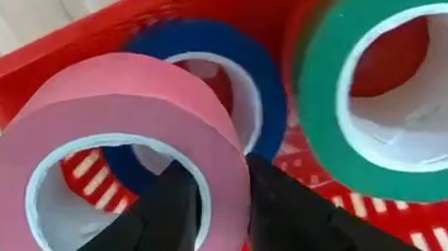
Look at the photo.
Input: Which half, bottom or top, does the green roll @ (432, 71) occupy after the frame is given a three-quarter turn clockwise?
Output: top
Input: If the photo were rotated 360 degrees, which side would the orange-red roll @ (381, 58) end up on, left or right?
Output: right
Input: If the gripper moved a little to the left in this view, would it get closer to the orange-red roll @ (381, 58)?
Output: no
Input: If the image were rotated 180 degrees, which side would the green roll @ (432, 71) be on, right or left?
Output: left
